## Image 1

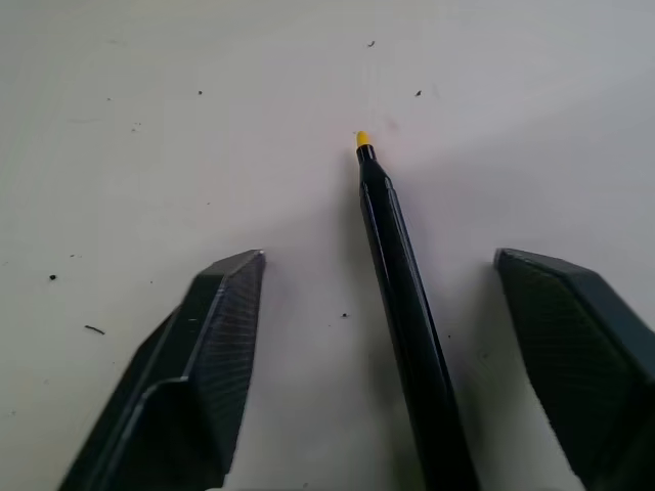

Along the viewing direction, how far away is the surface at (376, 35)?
Estimated at 13.9 centimetres.
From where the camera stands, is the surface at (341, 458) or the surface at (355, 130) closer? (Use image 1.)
That would be the surface at (341, 458).
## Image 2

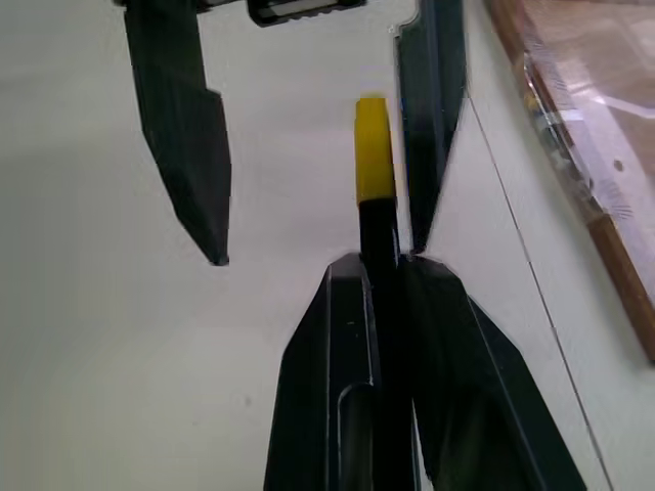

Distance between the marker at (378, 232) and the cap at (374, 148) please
I'd say 2.1 centimetres.
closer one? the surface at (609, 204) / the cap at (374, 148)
The cap at (374, 148) is closer to the camera.
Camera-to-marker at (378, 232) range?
Around 9.3 centimetres.
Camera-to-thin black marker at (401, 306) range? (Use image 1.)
Approximately 9.4 centimetres.
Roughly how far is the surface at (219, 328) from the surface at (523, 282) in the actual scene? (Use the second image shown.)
About 16.9 centimetres.
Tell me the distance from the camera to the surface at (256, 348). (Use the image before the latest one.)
The surface at (256, 348) sits about 9.9 centimetres away.
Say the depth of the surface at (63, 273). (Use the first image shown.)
Roughly 11.3 centimetres from the viewpoint.
